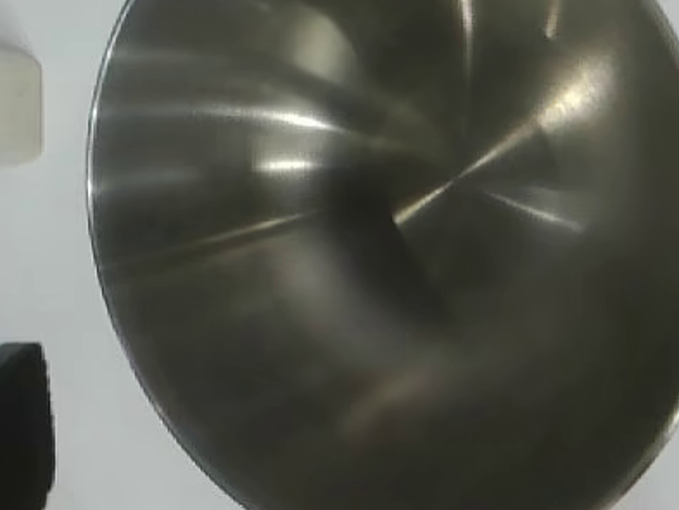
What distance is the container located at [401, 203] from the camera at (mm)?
332 millimeters
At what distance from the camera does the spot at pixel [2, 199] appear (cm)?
46.4 centimeters
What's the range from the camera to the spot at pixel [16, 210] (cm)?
46.0 centimeters
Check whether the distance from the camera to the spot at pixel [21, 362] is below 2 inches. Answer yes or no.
no
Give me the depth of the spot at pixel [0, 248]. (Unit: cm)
46.8 centimeters
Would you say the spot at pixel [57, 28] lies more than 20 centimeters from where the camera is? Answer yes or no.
yes
